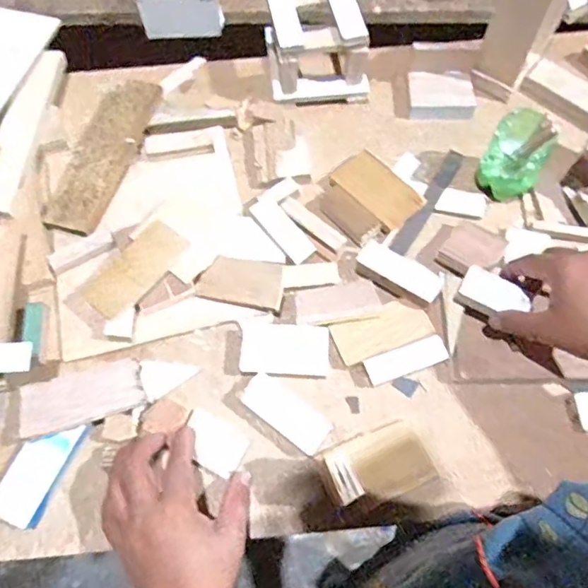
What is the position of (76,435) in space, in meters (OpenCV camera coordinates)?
(-0.187, 0.122, 0.458)

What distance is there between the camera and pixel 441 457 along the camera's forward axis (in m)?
0.458

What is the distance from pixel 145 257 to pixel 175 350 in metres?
0.093

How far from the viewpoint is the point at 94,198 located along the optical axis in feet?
1.786

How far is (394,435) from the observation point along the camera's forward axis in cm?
46.1

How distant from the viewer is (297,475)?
0.455 m

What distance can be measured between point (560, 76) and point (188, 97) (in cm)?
44.2

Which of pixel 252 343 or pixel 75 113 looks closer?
pixel 252 343

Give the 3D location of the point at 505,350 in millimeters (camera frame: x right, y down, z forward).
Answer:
(191, 51, 480)

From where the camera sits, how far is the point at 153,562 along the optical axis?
37.6 centimetres

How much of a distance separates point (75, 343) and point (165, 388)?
0.102 m

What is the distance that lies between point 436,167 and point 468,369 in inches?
8.91

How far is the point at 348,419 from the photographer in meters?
0.474

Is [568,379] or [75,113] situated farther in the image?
[75,113]

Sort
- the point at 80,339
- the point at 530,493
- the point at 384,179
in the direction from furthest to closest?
the point at 384,179
the point at 80,339
the point at 530,493

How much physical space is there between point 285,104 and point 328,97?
51 mm

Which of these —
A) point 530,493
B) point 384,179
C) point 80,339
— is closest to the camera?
point 530,493

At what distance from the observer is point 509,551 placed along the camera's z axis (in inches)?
11.06

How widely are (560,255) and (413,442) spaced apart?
19.6 centimetres

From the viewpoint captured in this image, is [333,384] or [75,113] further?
[75,113]

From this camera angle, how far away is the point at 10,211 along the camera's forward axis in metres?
0.535

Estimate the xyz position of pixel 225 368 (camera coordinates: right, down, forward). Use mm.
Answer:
(-64, 70, 496)

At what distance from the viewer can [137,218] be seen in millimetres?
541
